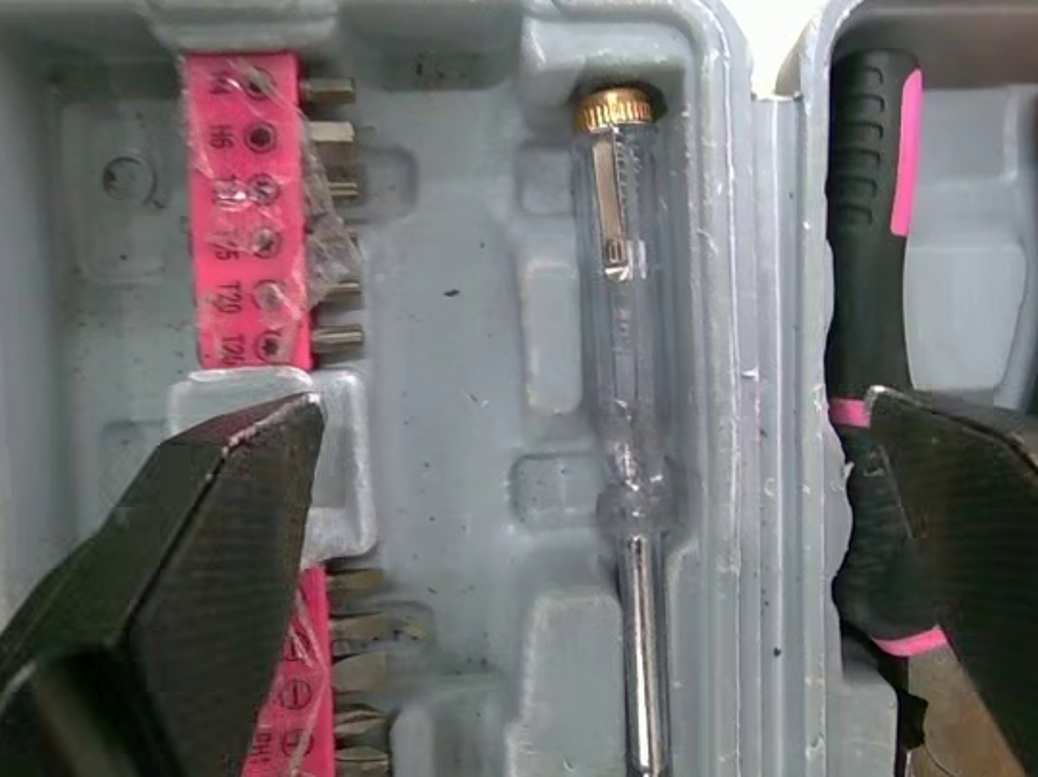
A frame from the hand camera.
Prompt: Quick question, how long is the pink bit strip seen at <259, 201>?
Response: About 4.6 centimeters

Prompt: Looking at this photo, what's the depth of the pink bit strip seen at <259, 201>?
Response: About 11.2 centimeters

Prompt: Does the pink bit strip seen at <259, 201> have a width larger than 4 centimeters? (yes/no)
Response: No

